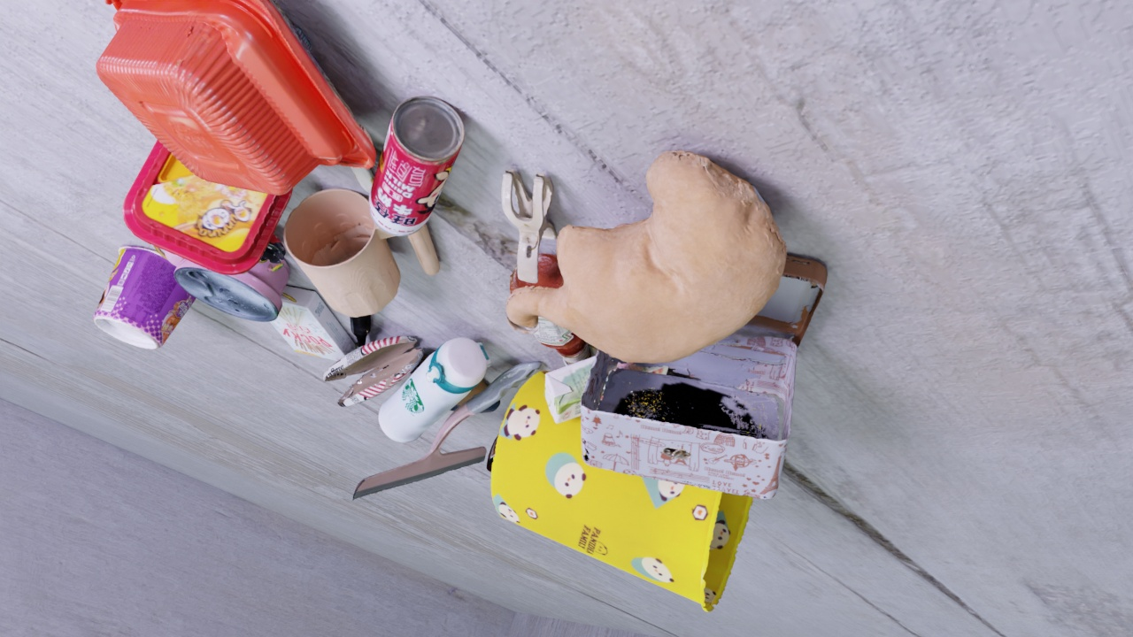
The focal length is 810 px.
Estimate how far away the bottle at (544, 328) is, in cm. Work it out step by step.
Edges: (539, 254), (582, 360)
Actual size ≈ 11.3 cm
Size in the image = sqrt((582 - 539)^2 + (360 - 254)^2) = 114 px
Distance from the camera = focal length * actual size / size in the image = 810 * 11.3 / 114 = 80.3 cm
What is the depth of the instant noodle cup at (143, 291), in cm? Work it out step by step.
Edges: (158, 253), (124, 342)
Actual size ≈ 12.1 cm
Size in the image = sqrt((158 - 124)^2 + (342 - 253)^2) = 95 px
Distance from the camera = focal length * actual size / size in the image = 810 * 12.1 / 95 = 103.2 cm
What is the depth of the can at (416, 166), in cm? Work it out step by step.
Edges: (437, 98), (391, 236)
Actual size ≈ 11.4 cm
Size in the image = sqrt((437 - 391)^2 + (236 - 98)^2) = 145 px
Distance from the camera = focal length * actual size / size in the image = 810 * 11.4 / 145 = 63.7 cm
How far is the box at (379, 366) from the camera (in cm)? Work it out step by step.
Edges: (338, 399), (422, 350)
Actual size ≈ 12.5 cm
Size in the image = sqrt((422 - 338)^2 + (399 - 350)^2) = 97 px
Distance from the camera = focal length * actual size / size in the image = 810 * 12.5 / 97 = 104.4 cm
